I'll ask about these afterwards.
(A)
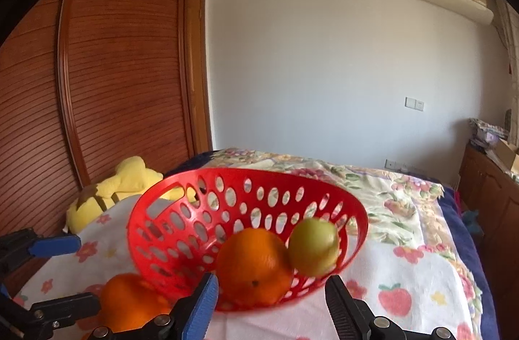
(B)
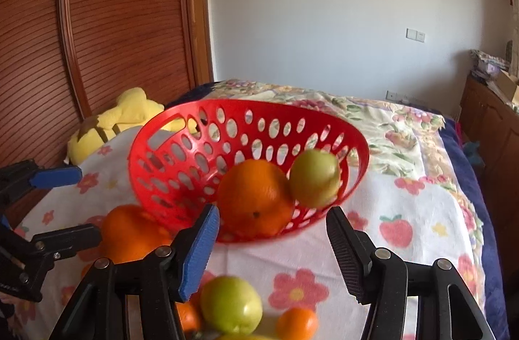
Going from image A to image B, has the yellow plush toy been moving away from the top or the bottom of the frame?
the bottom

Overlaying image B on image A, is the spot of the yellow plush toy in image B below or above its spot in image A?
above

